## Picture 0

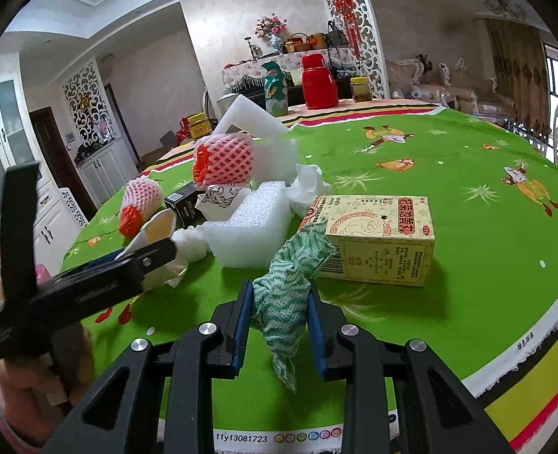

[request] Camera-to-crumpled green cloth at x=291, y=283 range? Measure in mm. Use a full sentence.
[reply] The distance between the camera and the crumpled green cloth at x=291, y=283 comes out to 112 millimetres.
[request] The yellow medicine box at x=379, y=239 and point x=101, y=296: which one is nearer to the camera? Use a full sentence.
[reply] In this photo, of the yellow medicine box at x=379, y=239 and point x=101, y=296, the one closer to the camera is point x=101, y=296.
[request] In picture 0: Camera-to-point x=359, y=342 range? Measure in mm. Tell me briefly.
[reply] The camera sees point x=359, y=342 at a depth of 66 millimetres.
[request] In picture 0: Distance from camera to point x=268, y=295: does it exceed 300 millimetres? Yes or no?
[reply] no
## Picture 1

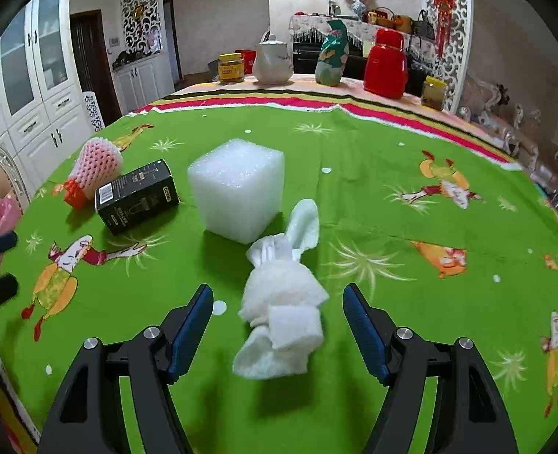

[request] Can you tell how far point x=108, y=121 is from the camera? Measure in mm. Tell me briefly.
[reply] Point x=108, y=121 is at a depth of 2297 millimetres.
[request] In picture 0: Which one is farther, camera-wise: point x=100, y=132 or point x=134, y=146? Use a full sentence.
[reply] As for point x=100, y=132 and point x=134, y=146, the farther away is point x=134, y=146.
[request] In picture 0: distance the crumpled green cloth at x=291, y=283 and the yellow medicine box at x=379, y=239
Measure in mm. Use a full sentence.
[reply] The yellow medicine box at x=379, y=239 lies at a distance from the crumpled green cloth at x=291, y=283 of about 66 millimetres.
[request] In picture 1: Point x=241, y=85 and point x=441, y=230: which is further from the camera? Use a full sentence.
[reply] Seen from the camera, of point x=241, y=85 and point x=441, y=230 the further one is point x=241, y=85.
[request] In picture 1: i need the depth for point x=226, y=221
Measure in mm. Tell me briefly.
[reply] The z-distance from the camera to point x=226, y=221 is 170 millimetres.
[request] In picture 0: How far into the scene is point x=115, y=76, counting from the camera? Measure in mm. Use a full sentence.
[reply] From the look of it, point x=115, y=76 is 2555 millimetres from the camera.
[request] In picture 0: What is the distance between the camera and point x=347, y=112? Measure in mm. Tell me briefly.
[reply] Point x=347, y=112 is at a depth of 658 millimetres.
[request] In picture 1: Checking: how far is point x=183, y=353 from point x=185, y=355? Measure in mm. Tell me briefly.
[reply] Straight-line distance, point x=183, y=353 to point x=185, y=355: 2 millimetres.
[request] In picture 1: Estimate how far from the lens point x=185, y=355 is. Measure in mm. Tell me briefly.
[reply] Point x=185, y=355 is at a depth of 67 millimetres.
